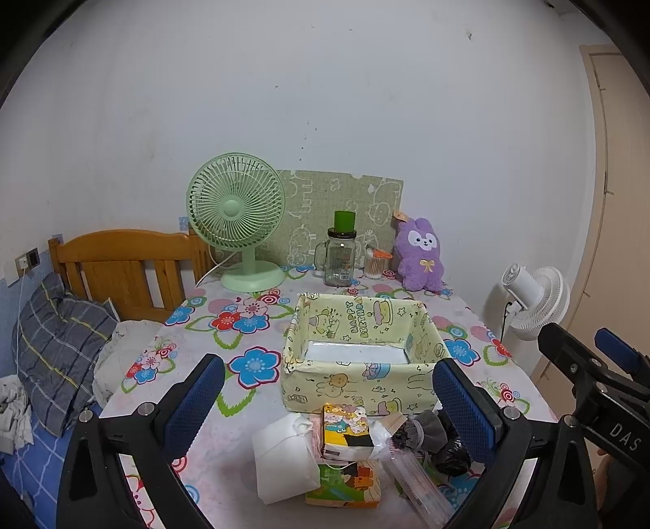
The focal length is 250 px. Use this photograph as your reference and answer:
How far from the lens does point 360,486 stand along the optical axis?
7.30 inches

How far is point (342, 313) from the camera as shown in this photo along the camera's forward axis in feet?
1.276

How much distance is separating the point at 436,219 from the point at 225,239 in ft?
2.014

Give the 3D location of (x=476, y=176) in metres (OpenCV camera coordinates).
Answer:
(0.490, -0.353, 0.660)

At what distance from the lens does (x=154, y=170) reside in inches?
23.43

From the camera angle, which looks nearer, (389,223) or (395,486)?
(395,486)

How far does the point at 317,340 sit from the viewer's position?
1.344 feet

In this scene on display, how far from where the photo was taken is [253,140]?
0.598 meters

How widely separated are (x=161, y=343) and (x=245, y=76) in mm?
718

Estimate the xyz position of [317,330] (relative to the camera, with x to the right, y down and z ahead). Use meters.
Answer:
(-0.017, 0.075, 0.403)

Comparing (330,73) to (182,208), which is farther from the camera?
(182,208)

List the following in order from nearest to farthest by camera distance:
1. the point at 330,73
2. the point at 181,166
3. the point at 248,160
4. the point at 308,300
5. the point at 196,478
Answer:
the point at 196,478 → the point at 308,300 → the point at 248,160 → the point at 330,73 → the point at 181,166

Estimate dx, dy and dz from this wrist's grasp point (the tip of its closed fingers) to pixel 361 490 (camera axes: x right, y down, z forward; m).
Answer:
(0.034, 0.165, 0.050)

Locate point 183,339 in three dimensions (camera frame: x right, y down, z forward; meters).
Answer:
(-0.266, 0.100, 0.398)

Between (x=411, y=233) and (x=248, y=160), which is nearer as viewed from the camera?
(x=248, y=160)

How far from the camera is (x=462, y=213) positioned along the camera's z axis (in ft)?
2.341

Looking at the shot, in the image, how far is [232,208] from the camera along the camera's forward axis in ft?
1.483

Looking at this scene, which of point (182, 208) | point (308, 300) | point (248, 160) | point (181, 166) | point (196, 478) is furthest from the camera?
point (182, 208)

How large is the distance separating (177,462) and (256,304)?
0.377m

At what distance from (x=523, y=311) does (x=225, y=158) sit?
0.991 m

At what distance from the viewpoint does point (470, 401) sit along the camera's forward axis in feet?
0.243

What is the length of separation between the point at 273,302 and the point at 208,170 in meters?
0.320

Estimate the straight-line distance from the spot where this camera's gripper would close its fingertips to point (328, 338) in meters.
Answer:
0.282

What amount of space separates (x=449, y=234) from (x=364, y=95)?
51.0cm

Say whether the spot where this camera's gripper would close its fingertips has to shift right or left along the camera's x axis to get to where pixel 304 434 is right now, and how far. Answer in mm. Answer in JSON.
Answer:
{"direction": "left", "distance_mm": 22}

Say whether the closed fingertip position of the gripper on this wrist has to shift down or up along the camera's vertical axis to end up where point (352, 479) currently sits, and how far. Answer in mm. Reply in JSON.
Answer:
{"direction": "down", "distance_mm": 159}

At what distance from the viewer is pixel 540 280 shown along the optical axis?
654 millimetres
